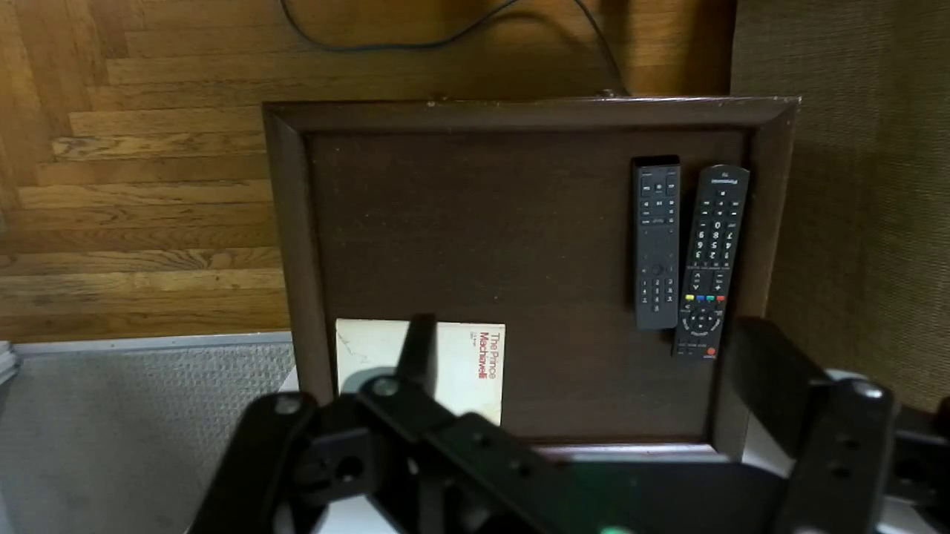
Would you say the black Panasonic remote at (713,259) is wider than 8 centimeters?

no

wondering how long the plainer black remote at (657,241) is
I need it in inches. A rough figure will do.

7 inches

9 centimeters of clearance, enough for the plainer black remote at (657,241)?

yes

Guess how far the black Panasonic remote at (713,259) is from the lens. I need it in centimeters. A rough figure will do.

56 centimeters

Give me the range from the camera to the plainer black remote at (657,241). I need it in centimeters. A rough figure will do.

56 centimeters

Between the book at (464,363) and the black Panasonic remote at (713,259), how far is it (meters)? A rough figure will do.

0.29 meters

